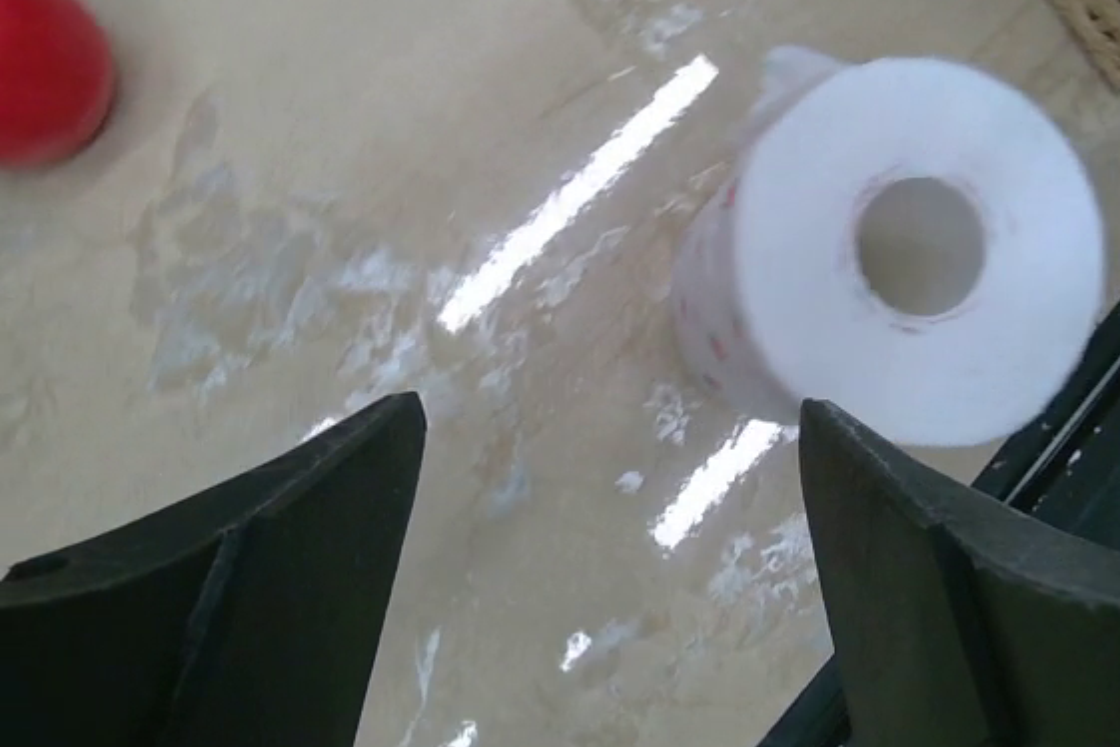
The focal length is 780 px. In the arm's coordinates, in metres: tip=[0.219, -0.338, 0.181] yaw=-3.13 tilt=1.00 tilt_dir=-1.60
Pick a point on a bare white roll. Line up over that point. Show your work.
Bare white roll: pixel (893, 260)
Going straight down, the gripper lands at: (595, 413)
Gap right in the picture ≈ 0.084 m
Gap up in the picture ≈ 0.043 m
Picture right, in the arm's axes = (cos(yaw), sin(yaw)) = (cos(-3.13), sin(-3.13)) = (-1.000, -0.012)
Picture up, in the arm's axes = (-sin(yaw), cos(yaw)) = (0.012, -1.000)
Move = gap right · picture right + gap up · picture up = 0.084 · (-1.000, -0.012) + 0.043 · (0.012, -1.000) = (-0.083, -0.044) m
Goal = tip + move = (0.219, -0.338) + (-0.083, -0.044) = (0.136, -0.382) m
Length of the move = √((-0.083)² + (-0.044)²) = 0.094 m
Already lined up (within 0.02 m)? 0.094 ≥ 0.02, so no
